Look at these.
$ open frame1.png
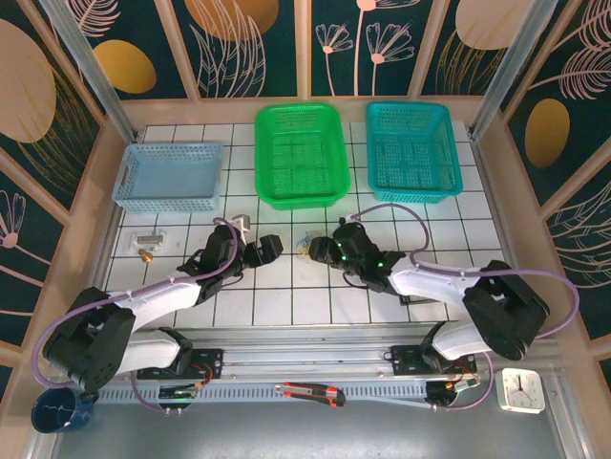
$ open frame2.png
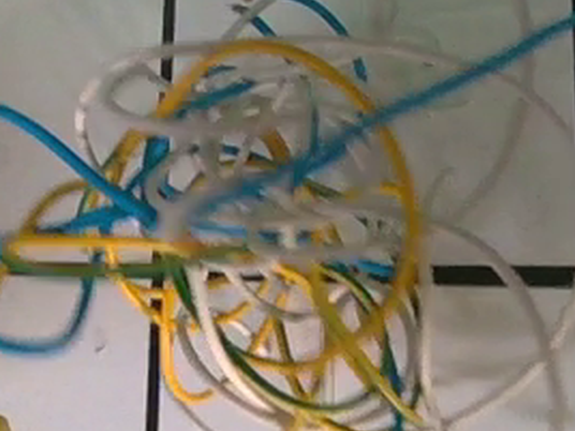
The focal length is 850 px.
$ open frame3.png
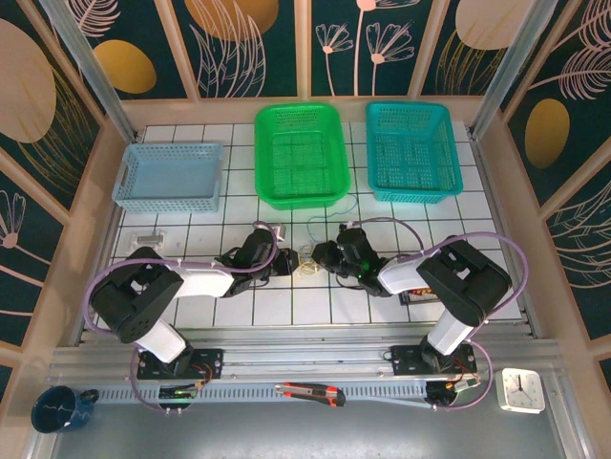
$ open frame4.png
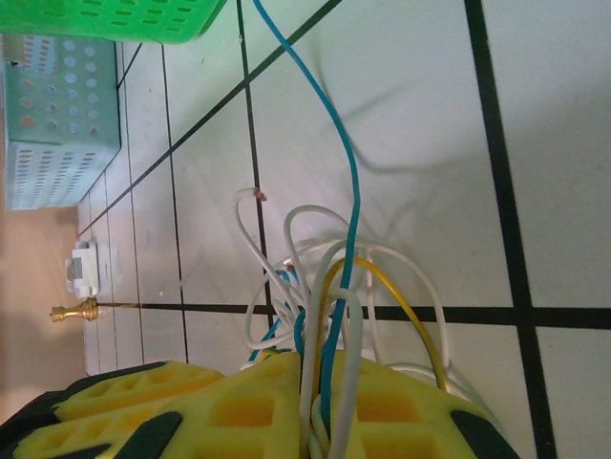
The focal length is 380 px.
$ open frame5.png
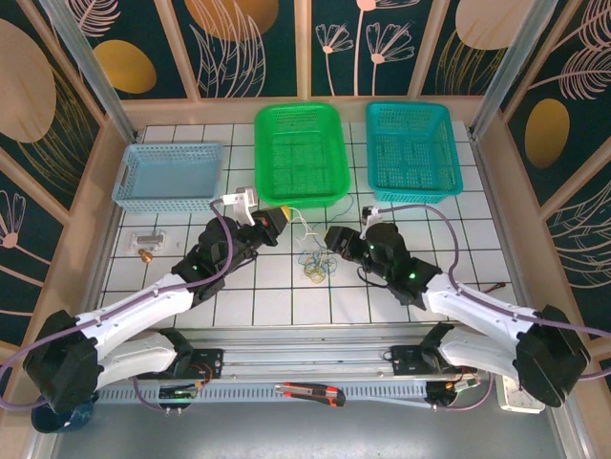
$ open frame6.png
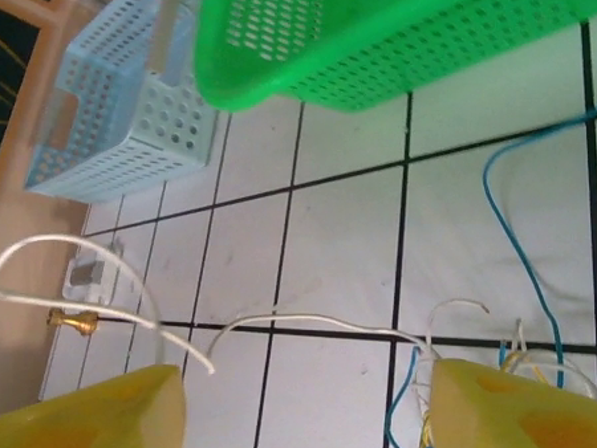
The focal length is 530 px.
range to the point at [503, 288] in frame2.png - 16 cm
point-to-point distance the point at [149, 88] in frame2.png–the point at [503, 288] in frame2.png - 10 cm
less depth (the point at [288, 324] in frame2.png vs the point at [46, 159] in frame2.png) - the point at [288, 324] in frame2.png
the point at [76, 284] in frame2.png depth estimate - 22 cm
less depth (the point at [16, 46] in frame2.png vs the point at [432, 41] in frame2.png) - the point at [432, 41] in frame2.png
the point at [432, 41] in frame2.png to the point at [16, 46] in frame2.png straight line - 13 cm
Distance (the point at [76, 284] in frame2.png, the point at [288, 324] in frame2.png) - 7 cm
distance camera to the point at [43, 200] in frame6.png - 72 cm
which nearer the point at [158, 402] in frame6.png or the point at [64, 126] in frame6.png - the point at [158, 402] in frame6.png
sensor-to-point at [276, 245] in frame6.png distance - 37 cm
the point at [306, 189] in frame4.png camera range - 14 cm
